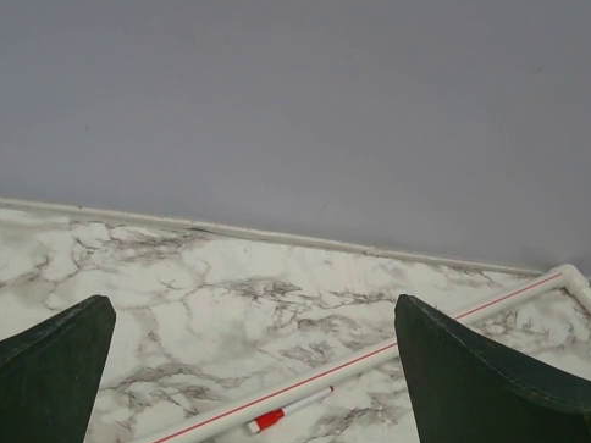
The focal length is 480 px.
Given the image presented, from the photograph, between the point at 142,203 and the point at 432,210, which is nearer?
the point at 142,203

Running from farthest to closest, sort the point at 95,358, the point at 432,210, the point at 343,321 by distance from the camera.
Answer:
1. the point at 432,210
2. the point at 343,321
3. the point at 95,358

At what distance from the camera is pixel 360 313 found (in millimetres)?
639

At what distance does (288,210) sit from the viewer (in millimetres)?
650

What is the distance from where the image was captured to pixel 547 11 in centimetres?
46.4

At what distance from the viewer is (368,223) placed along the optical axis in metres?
0.689

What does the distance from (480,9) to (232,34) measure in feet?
0.754

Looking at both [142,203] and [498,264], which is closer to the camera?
[142,203]

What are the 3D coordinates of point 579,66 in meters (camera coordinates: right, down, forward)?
(0.295, -0.161, 0.515)

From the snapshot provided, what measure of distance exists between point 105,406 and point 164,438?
2.79 inches

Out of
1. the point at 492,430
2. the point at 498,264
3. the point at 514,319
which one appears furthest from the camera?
the point at 498,264

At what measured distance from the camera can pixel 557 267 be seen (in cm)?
80.6

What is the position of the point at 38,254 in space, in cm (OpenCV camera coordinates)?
(-29.7, 3.8, 53.7)

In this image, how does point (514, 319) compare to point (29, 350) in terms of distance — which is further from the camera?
point (514, 319)

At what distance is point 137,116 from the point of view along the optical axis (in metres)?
0.511

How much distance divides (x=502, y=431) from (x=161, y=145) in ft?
1.696

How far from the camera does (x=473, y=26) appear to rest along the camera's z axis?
18.44 inches

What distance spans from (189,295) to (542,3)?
47.2 centimetres

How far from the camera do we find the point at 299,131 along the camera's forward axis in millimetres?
548

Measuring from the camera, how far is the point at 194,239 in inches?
24.64

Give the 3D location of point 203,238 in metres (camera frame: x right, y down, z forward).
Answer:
(-0.123, 0.023, 0.632)

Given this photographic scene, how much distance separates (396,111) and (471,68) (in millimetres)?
86

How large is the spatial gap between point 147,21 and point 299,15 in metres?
0.138
